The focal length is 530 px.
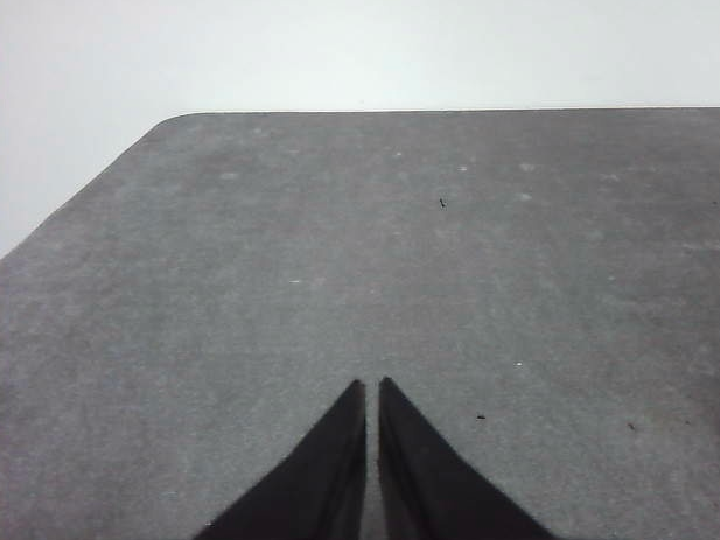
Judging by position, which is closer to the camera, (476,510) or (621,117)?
(476,510)

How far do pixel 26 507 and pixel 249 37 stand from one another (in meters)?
0.574

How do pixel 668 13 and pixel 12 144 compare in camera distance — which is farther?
pixel 12 144

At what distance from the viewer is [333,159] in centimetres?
56.4

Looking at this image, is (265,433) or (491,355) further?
(491,355)

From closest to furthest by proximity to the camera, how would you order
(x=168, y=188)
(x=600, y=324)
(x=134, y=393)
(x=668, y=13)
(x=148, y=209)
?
(x=134, y=393)
(x=600, y=324)
(x=148, y=209)
(x=168, y=188)
(x=668, y=13)

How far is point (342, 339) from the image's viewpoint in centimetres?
31.7

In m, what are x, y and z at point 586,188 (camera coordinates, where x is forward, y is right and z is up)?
(0.485, 0.209, 0.075)

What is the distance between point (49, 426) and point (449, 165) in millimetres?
410

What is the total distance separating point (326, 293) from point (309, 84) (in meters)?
0.413

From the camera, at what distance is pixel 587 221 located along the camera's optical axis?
0.433 meters

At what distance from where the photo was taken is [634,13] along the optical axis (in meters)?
0.626

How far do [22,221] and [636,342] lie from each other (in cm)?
82.4

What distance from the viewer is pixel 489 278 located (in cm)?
36.8

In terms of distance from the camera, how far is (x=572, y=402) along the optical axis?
270 millimetres

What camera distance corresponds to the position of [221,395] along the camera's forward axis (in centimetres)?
28.3

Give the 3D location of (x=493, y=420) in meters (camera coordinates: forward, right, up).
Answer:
(0.263, 0.066, -0.075)

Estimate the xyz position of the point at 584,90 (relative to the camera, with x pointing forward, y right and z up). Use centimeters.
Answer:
(67.5, 28.7, 23.1)

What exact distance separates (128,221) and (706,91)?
70.2cm

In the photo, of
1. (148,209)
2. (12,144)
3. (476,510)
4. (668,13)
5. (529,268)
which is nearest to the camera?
(476,510)

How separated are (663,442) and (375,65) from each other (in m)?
0.553

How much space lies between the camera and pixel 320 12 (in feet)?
2.092

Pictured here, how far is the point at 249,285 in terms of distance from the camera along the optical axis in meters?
0.370
